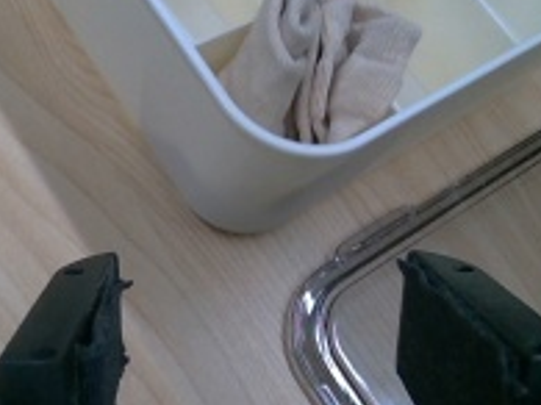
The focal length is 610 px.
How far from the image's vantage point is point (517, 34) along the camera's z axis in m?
0.297

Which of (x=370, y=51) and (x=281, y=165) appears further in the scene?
(x=370, y=51)

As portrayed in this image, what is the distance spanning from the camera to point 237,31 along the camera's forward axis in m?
0.201

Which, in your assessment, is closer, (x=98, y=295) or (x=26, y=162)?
(x=98, y=295)

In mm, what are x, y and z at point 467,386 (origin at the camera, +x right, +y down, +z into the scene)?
(26, 25, 82)

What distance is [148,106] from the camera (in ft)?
0.666

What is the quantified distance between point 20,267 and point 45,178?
0.113 feet

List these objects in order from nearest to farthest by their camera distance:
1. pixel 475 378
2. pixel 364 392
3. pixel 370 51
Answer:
pixel 475 378 < pixel 370 51 < pixel 364 392

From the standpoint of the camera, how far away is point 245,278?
8.61 inches

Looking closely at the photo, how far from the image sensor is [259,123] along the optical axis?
6.94 inches

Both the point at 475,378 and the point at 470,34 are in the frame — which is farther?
the point at 470,34

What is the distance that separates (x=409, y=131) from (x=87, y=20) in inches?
4.60

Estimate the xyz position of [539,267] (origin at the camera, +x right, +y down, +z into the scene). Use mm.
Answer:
(110, 28, 258)

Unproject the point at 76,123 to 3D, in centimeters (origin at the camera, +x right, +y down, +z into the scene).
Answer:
(-7.3, -3.0, 22.4)

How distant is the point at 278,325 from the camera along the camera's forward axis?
0.706 ft

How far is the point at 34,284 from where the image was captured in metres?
0.196

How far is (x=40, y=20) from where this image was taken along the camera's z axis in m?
0.237

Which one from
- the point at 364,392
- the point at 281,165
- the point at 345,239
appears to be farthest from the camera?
the point at 345,239

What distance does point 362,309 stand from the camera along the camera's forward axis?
0.224m

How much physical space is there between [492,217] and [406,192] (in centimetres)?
3.8

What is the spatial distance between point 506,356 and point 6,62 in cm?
21.1

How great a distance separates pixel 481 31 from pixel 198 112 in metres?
0.130

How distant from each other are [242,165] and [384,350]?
0.318 feet
